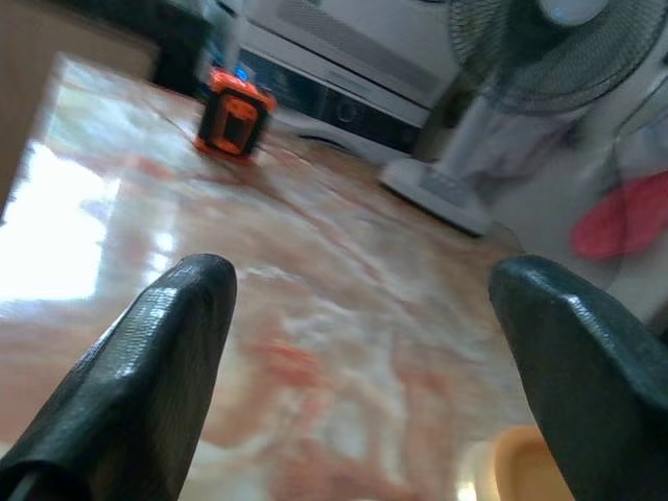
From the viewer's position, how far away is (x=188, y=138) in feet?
1.796

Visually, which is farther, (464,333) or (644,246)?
(644,246)

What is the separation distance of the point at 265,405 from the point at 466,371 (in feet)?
0.651

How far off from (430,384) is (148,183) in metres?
0.310

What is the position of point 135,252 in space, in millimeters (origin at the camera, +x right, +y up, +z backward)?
(-145, -2, -300)

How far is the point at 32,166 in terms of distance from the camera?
336 millimetres

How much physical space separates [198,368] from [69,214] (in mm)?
288

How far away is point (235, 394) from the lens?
234 mm

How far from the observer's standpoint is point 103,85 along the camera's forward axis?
57.7cm

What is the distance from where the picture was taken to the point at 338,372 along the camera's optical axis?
288mm

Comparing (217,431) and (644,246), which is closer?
(217,431)

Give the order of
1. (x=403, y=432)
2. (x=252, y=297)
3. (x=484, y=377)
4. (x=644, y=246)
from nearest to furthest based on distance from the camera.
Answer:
(x=403, y=432), (x=252, y=297), (x=484, y=377), (x=644, y=246)

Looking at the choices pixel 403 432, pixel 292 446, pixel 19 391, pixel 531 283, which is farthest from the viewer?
pixel 403 432

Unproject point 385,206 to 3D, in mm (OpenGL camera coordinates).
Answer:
(79, 72, -698)

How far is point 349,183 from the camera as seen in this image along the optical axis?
0.717m

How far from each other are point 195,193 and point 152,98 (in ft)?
0.964

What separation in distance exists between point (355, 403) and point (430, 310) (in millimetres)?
189

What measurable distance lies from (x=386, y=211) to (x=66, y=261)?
48.1 centimetres

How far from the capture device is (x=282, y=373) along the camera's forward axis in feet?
0.866

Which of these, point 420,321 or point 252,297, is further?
point 420,321

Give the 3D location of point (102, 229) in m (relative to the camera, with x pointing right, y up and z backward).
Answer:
(-0.173, 0.015, -0.307)

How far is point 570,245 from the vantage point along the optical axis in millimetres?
857

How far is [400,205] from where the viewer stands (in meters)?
0.748
